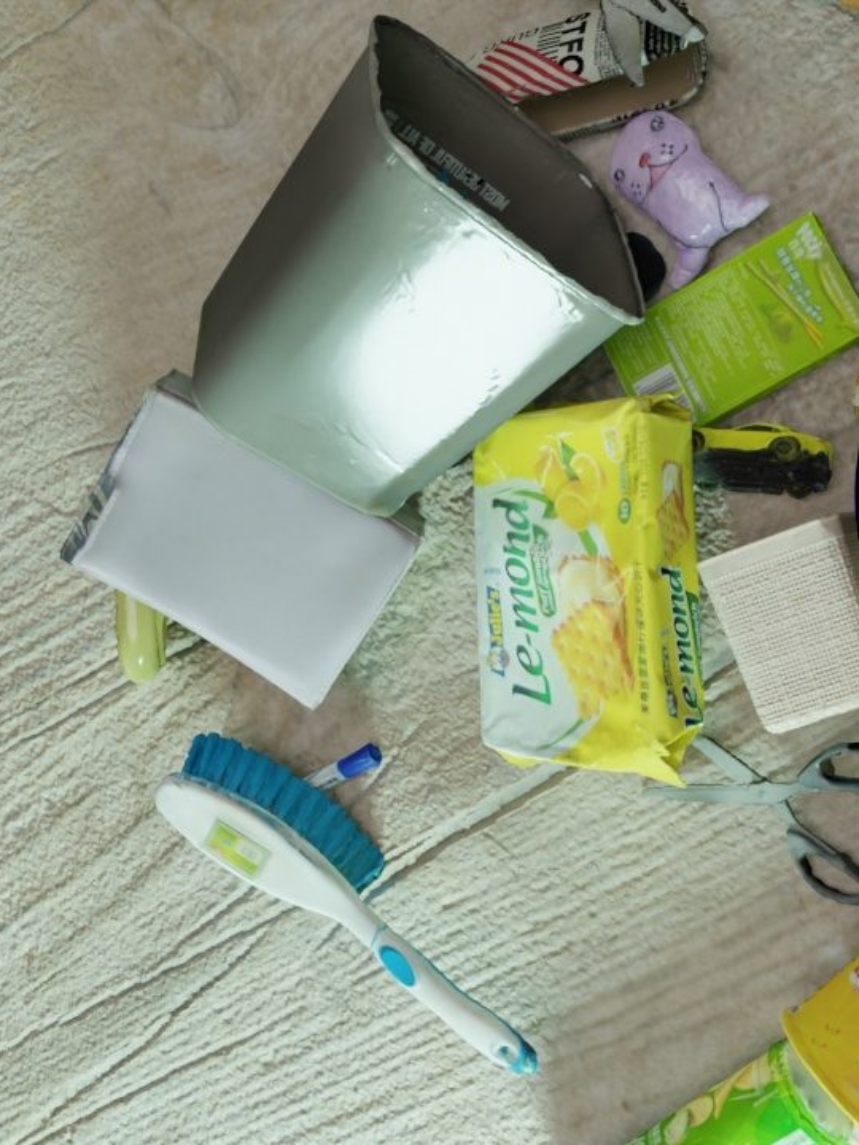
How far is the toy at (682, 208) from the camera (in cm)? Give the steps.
Opposite edges: (622, 127), (727, 236)
Physical span across the view ≈ 9.6 cm
Apparent span = √((727 − 622)² + (236 − 127)²) = 151 px
Focal length ≈ 1460 px
Distance from the camera = focal length × physical span ÷ apparent span = 1460 × 9.6 ÷ 151 = 92.8 cm
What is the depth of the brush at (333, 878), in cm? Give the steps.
Opposite edges: (157, 789), (537, 1065)
Physical span across the view ≈ 31.2 cm
Apparent span = √((537 − 157)² + (1065 − 789)²) = 470 px
Distance from the camera = focal length × physical span ÷ apparent span = 1460 × 31.2 ÷ 470 = 96.9 cm
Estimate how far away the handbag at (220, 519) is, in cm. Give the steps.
Opposite edges: (106, 463), (372, 625)
Physical span across the view ≈ 20.5 cm
Apparent span = √((372 − 106)² + (625 − 463)²) = 311 px
Distance from the camera = focal length × physical span ÷ apparent span = 1460 × 20.5 ÷ 311 = 96.2 cm
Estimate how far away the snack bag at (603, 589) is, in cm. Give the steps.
Opposite edges: (583, 403), (598, 771)
Physical span across the view ≈ 22.9 cm
Apparent span = √((598 − 583)² + (771 − 403)²) = 368 px
Distance from the camera = focal length × physical span ÷ apparent span = 1460 × 22.9 ÷ 368 = 90.9 cm
